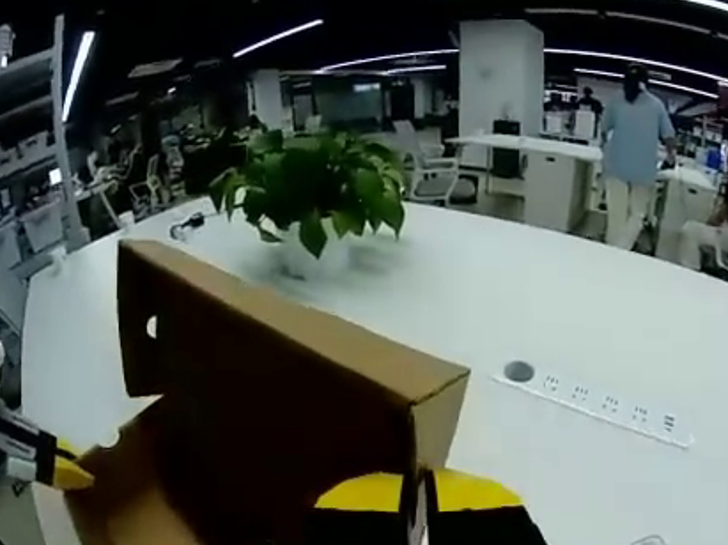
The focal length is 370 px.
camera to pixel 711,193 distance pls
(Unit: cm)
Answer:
176.1 centimeters.
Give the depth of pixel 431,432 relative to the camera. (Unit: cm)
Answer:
11.0 centimeters.
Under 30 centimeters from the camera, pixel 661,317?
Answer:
Nope.
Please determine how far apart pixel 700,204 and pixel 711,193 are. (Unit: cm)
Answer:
12.6 centimeters.
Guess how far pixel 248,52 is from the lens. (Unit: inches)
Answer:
215.7 inches.
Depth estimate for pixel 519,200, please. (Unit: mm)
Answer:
3944 millimeters.
